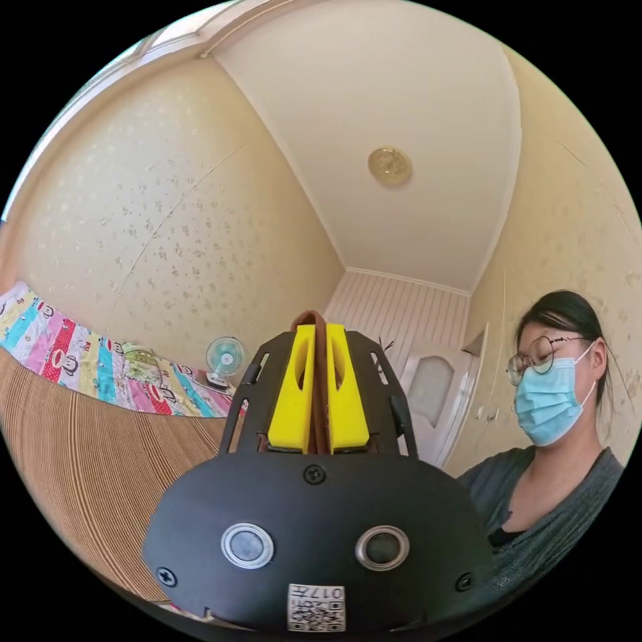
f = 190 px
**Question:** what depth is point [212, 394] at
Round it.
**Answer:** 164 centimetres from the camera.

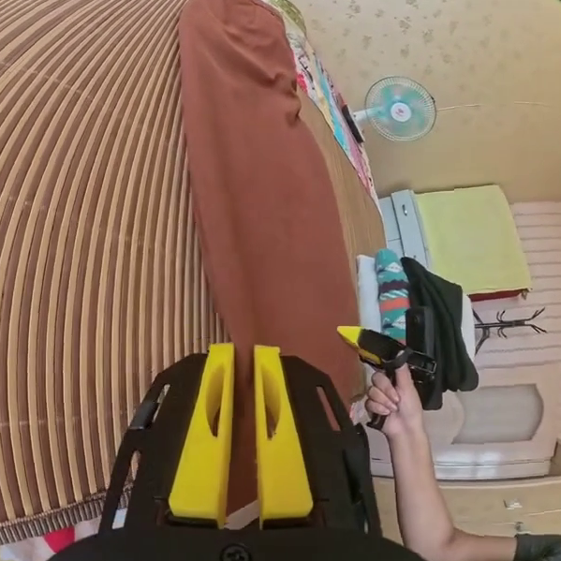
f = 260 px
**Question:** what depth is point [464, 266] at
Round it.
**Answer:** 249 centimetres from the camera.

